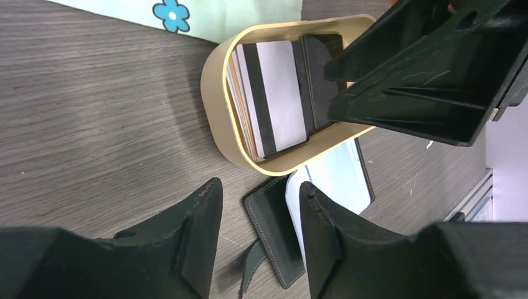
<question>Determine whether the gripper is lined up with the tan tray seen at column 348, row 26 to a tolerance of 4 centimetres. Write 1 for yes and 0 for no.</question>
<answer>0</answer>
